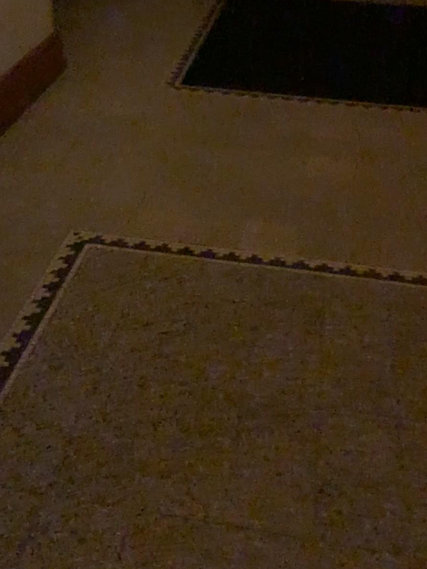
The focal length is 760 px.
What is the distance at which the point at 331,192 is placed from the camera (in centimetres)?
299

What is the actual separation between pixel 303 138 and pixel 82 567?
228 cm

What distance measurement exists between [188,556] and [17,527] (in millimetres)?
373

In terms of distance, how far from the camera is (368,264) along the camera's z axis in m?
2.58

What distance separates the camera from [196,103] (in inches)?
144

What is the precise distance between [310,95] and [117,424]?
242 centimetres

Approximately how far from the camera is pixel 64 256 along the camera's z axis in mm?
2522

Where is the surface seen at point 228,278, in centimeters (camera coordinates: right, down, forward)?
(5, -2, 247)

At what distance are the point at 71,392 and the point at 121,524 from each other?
1.42 ft

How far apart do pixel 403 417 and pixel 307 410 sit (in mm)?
250

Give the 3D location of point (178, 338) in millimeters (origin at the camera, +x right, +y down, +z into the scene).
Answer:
(-102, 155, 2215)

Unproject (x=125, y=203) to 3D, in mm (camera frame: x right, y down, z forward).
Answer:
(-335, -308, 2841)

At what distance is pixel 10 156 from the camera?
10.1 feet

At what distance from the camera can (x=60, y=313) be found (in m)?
2.28

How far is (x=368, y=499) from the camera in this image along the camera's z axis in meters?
1.79

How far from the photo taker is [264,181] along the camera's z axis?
3040 mm

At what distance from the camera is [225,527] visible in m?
1.71
